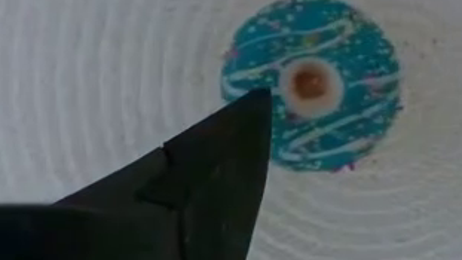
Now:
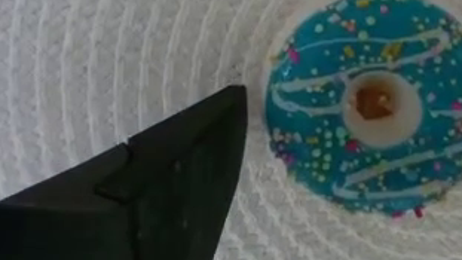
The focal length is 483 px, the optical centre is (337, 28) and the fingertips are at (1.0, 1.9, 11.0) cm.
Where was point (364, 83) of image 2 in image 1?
[299, 69]
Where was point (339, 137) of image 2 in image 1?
[280, 112]
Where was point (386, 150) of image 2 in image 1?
[319, 119]
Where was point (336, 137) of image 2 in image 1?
[277, 113]
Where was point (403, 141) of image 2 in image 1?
[331, 111]
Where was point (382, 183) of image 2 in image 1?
[318, 145]
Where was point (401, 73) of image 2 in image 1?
[322, 56]
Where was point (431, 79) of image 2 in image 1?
[344, 58]
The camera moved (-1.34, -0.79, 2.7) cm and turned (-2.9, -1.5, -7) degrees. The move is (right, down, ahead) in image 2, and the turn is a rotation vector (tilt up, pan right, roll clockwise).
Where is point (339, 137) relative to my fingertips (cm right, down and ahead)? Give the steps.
Match in image 1: (280, 112)
Lens distortion: small
With the camera's turn undone = (280, 112) rotated by (2.9, 1.5, 7) degrees = (285, 80)
Parallax in y = 80 − 137 = -57 px
Pixels from centre = 80 − 28 = 52 px
Depth = (focal length × move down − pixels from centre × move ahead) ÷ parallax = (483 × (-0.79) − 52 × 2.7) ÷ (-57) = (-381.57 − 140.4) ÷ (-57) = -521.97 ÷ (-57) = 9.2 cm
Right of the camera = (x − centre x) × depth ÷ focal length = (339 − 337) × 9.2 ÷ 483 = 0.0 cm
Down from the camera = (y − centre y) × depth ÷ focal length = (137 − 28) × 9.2 ÷ 483 = 2.1 cm
Offset = (right, down, depth) − fingertips = (0.0, 2.1, 9.2) − (1.0, 1.9, 11.0) = (-1.0, 0.2, -1.8) cm
Would the fingertips close on that exact spot? yes
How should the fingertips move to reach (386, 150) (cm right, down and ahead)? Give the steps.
Match in image 1: (319, 119)
Lens distortion: small
With the camera's turn undone = (319, 119) rotated by (2.9, 1.5, 7) degrees = (322, 92)
Parallax in x = 322 − 386 = -64 px
Pixels from centre = 322 − 337 = -15 px
Depth = (focal length × move right − pixels from centre × move ahead) ÷ parallax = (483 × (-1.34) − (-15) × 2.7) ÷ (-64) = (-647.22 − (-40.5)) ÷ (-64) = -606.72 ÷ (-64) = 9.5 cm
Right of the camera = (x − centre x) × depth ÷ focal length = (386 − 337) × 9.5 ÷ 483 = 1.0 cm
Down from the camera = (y − centre y) × depth ÷ focal length = (150 − 28) × 9.5 ÷ 483 = 2.4 cm
Offset = (right, down, depth) − fingertips = (1.0, 2.4, 9.5) − (1.0, 1.9, 11.0) = (0.0, 0.5, -1.5) cm
Would the fingertips close on that exact spot? yes
